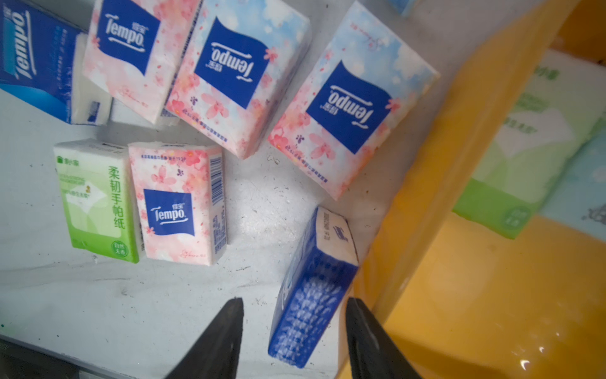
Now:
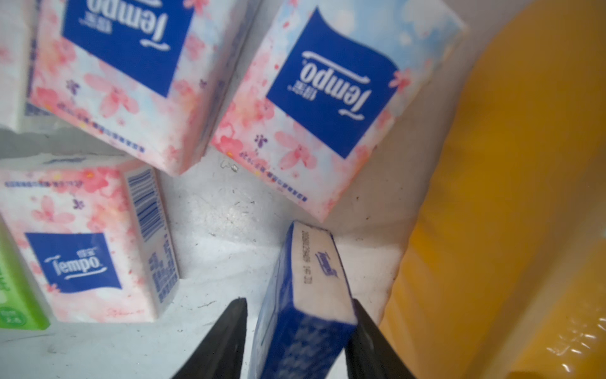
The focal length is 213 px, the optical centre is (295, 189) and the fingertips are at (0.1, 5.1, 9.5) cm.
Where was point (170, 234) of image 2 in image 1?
[225, 206]
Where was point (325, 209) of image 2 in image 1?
[339, 189]
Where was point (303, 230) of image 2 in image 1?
[325, 212]
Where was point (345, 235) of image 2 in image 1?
[356, 221]
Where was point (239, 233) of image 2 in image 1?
[274, 211]
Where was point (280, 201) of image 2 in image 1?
[307, 188]
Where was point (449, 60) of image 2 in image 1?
[428, 93]
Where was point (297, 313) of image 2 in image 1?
[319, 252]
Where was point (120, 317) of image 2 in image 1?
[188, 258]
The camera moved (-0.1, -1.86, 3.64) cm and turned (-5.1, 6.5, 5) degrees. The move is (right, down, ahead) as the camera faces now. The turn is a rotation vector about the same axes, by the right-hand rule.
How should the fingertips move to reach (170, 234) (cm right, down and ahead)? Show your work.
In image 1: (225, 206)
Lens distortion: small
Corrected for the turn = (225, 206) rotated by (5.1, -6.5, -5) degrees = (198, 195)
Parallax in y = 195 - 234 = -39 px
Pixels from centre = 195 - 189 = 6 px
Depth = (focal length * move down - pixels from centre * move ahead) / parallax = (213 * (-1.86) - 6 * 3.64) / (-39) = (-396.18 - 21.84) / (-39) = -418.02 / (-39) = 10.7 cm
Right of the camera ~ -6.3 cm
Down from the camera ~ 2.1 cm
From the fingertips = (right, down, depth) - fingertips = (-6.3, 2.1, 10.7) - (0.1, 5.1, 9.5) = (-6.4, -3.0, 1.2) cm
Between the fingers? no
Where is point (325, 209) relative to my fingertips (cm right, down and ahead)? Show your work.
In image 1: (339, 189)
Lens distortion: small
Corrected for the turn = (339, 189) rotated by (5.1, -6.5, -5) degrees = (313, 167)
Parallax in y = 167 - 209 = -42 px
Pixels from centre = 167 - 189 = -22 px
Depth = (focal length * move down - pixels from centre * move ahead) / parallax = (213 * (-1.86) - (-22) * 3.64) / (-42) = (-396.18 - (-80.08)) / (-42) = -316.1 / (-42) = 7.5 cm
Right of the camera = (x - centre x) * depth / focal length = (325 - 295) * 7.5 / 213 = 1.1 cm
Down from the camera = (y - centre y) * depth / focal length = (209 - 189) * 7.5 / 213 = 0.7 cm
From the fingertips = (right, down, depth) - fingertips = (1.1, 0.7, 7.5) - (0.1, 5.1, 9.5) = (1.0, -4.4, -2.0) cm
Between the fingers? no
